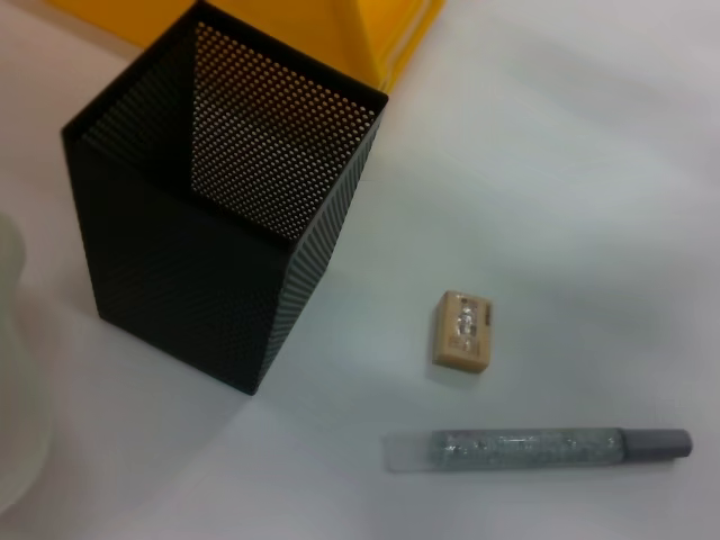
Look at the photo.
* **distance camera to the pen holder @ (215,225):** 19 centimeters.
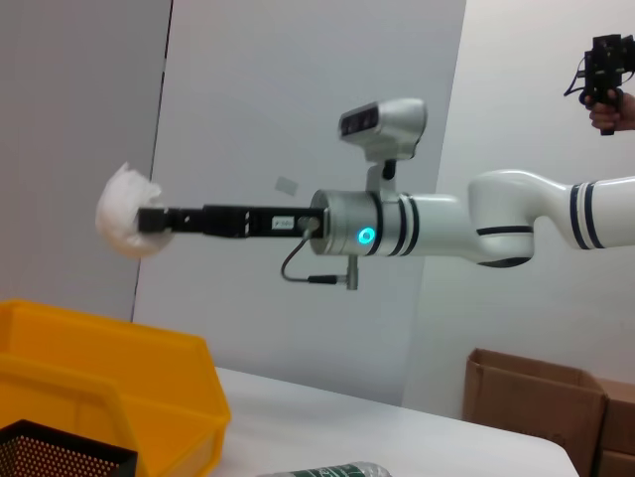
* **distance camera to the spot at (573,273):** 255 centimeters.
